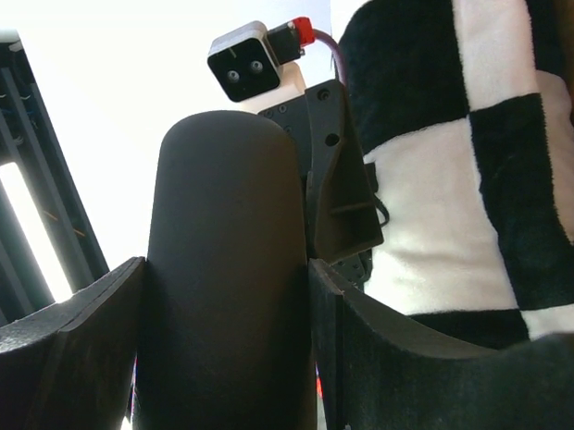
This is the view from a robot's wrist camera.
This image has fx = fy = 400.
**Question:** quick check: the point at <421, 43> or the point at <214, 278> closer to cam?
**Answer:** the point at <214, 278>

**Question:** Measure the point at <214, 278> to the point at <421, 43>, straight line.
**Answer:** about 300mm

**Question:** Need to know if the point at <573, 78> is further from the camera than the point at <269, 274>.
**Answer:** yes

